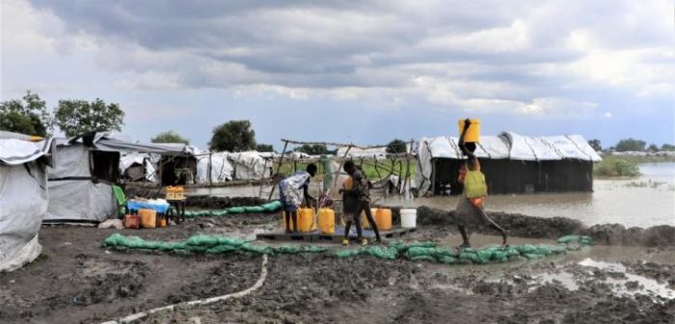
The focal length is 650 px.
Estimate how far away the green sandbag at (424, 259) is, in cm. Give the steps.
Edges: (410, 258), (435, 259)
True size ≈ 35.9 cm
Size in the image = sqrt((435 - 410)^2 + (259 - 258)^2) = 25 px
Distance = focal length * true size / size in the image = 650 * 35.9 / 25 = 933.4 cm
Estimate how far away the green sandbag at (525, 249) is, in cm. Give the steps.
Edges: (515, 249), (535, 247)
True size ≈ 30.3 cm
Size in the image = sqrt((535 - 515)^2 + (249 - 247)^2) = 20 px
Distance = focal length * true size / size in the image = 650 * 30.3 / 20 = 984.8 cm
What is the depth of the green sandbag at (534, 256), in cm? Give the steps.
Edges: (521, 256), (546, 255)
True size ≈ 36.4 cm
Size in the image = sqrt((546 - 521)^2 + (256 - 255)^2) = 25 px
Distance = focal length * true size / size in the image = 650 * 36.4 / 25 = 946.4 cm
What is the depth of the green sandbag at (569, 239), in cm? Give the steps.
Edges: (557, 240), (579, 237)
True size ≈ 38.7 cm
Size in the image = sqrt((579 - 557)^2 + (240 - 237)^2) = 22 px
Distance = focal length * true size / size in the image = 650 * 38.7 / 22 = 1143.4 cm
